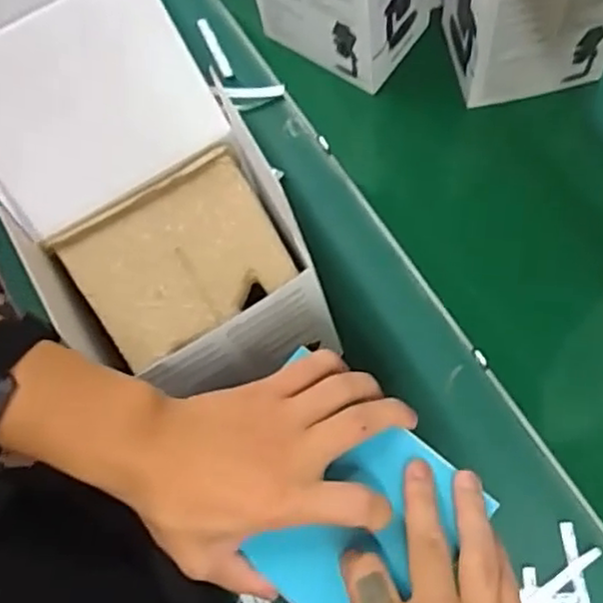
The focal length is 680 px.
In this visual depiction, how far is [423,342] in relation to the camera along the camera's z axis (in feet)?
2.139

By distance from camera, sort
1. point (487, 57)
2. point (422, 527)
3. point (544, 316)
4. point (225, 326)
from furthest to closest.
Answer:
point (544, 316)
point (487, 57)
point (225, 326)
point (422, 527)

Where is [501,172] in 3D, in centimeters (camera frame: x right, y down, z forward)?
(21.9, -13.9, 71.6)

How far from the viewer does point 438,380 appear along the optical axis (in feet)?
2.090

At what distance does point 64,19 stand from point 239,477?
0.967ft

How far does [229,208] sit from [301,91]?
38.2 cm

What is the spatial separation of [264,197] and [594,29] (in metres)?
0.404

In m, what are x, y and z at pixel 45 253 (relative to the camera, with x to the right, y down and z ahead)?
(-0.163, -0.030, 0.464)

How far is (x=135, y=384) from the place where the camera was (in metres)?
0.360

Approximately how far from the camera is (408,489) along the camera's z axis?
0.360 m

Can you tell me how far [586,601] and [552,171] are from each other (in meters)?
0.418

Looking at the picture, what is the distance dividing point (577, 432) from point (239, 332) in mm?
483

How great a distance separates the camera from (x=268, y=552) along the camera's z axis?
1.208 feet

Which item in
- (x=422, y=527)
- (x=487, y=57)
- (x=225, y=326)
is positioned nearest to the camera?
(x=422, y=527)

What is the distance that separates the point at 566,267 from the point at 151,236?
445 millimetres

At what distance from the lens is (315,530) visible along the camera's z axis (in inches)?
14.46

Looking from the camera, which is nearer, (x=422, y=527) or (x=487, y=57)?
(x=422, y=527)

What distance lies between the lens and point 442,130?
2.439ft

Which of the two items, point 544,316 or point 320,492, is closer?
point 320,492

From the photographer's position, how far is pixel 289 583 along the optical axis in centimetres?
36.5

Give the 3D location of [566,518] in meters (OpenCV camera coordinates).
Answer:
(0.232, 0.190, 0.561)

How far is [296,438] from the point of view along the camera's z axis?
0.360 metres
